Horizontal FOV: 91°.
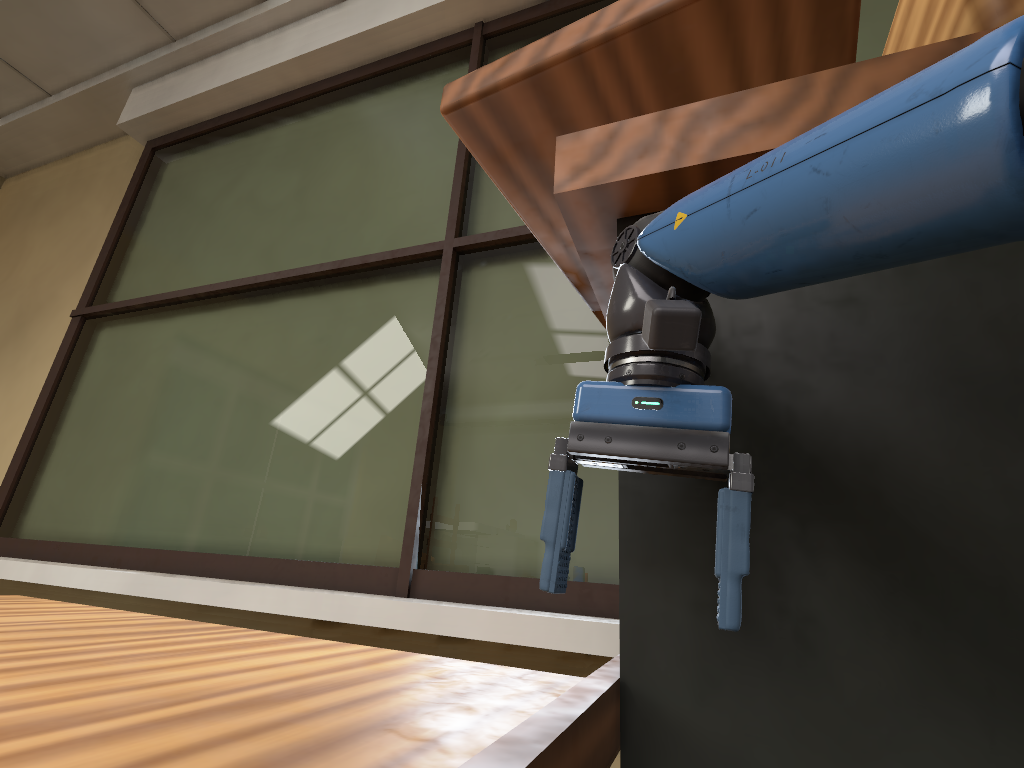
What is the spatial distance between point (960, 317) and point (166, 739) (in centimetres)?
55.0

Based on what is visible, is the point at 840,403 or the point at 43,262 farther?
the point at 43,262

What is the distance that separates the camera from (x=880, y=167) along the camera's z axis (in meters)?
0.191

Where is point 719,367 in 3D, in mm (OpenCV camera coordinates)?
(168, -13, 404)

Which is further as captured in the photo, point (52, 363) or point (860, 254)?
point (52, 363)

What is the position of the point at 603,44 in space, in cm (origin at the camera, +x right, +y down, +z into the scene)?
(9.7, -36.1, 53.2)

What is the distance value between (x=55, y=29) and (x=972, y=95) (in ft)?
10.805

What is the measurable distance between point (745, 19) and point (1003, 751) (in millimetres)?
610

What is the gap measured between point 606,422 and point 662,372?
4.6 centimetres

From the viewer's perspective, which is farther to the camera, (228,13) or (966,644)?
(228,13)

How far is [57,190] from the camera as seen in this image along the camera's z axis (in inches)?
106.05

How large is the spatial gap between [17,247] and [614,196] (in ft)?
11.438

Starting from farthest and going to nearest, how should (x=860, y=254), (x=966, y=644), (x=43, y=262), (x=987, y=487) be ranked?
1. (x=43, y=262)
2. (x=987, y=487)
3. (x=966, y=644)
4. (x=860, y=254)

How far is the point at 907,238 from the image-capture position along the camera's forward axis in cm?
19.8

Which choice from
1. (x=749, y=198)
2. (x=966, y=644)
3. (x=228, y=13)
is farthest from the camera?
(x=228, y=13)

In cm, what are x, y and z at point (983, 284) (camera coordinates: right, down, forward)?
(33.8, -7.1, 35.8)

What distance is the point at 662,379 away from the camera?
0.308 m

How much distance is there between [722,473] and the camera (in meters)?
0.302

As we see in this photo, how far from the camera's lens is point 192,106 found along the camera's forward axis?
2.156 meters

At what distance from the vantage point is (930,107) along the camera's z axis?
0.576 feet

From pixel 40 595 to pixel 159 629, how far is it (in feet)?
5.203

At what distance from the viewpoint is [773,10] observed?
0.489m

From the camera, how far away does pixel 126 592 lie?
4.089ft
